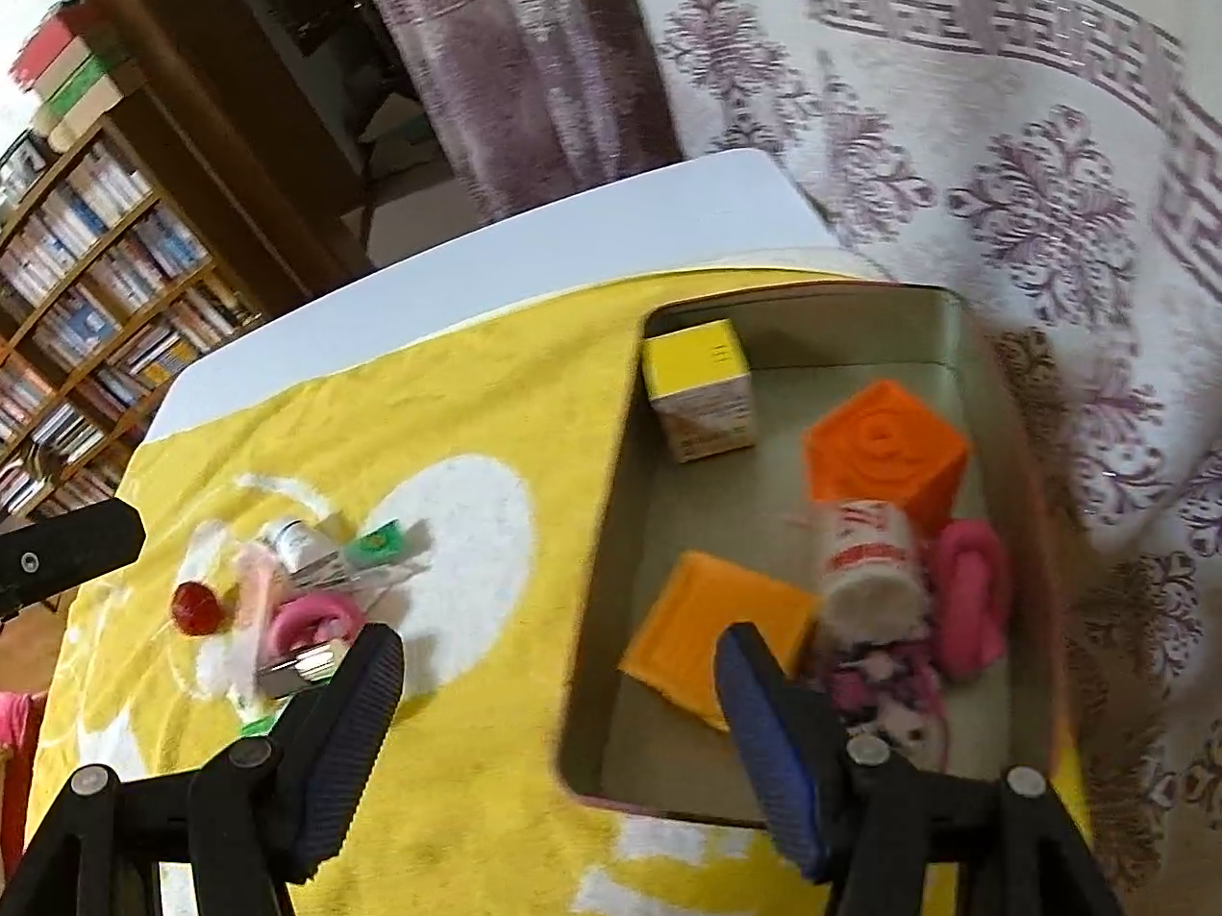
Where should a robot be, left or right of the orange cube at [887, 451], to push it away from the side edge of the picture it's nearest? Right.
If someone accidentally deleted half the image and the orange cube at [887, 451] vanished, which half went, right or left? Right.
